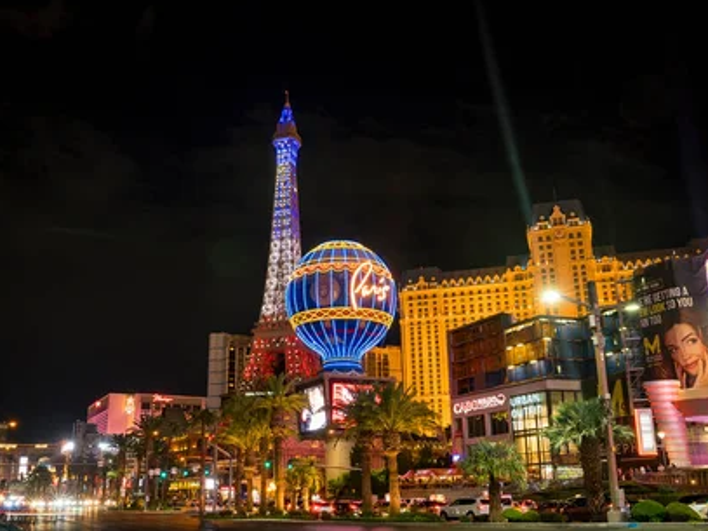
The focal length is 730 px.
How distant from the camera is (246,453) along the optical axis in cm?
6842

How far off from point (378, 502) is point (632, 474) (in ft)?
92.5

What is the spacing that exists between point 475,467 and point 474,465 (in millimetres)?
169

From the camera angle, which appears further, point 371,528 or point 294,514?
point 294,514

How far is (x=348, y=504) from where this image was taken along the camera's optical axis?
64.5 meters

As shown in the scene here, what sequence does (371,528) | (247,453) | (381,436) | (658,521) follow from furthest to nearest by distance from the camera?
(247,453) > (381,436) > (371,528) > (658,521)

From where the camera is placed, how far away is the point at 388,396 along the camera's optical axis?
53984 mm

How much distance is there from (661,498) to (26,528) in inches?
1599

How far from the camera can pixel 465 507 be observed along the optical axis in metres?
48.0

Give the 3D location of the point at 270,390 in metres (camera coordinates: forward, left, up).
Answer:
(67.45, 7.80, -11.67)

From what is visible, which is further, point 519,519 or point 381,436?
point 381,436

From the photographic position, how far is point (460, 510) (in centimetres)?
4814

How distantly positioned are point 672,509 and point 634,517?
5.88 ft

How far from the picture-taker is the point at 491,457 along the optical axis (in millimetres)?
44729

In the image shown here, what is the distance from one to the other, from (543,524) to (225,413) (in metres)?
39.6

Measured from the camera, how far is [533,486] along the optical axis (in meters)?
77.1

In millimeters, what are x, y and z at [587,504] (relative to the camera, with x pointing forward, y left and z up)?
(41579, -13229, -13556)

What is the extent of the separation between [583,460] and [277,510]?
30530mm

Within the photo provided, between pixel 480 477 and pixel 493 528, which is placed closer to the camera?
pixel 493 528

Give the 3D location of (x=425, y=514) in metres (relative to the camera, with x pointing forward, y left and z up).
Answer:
(46.40, -4.53, -15.87)

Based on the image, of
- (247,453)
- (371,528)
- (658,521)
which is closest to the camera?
(658,521)

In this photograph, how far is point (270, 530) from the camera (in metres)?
40.5

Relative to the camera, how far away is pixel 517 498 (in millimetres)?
57764
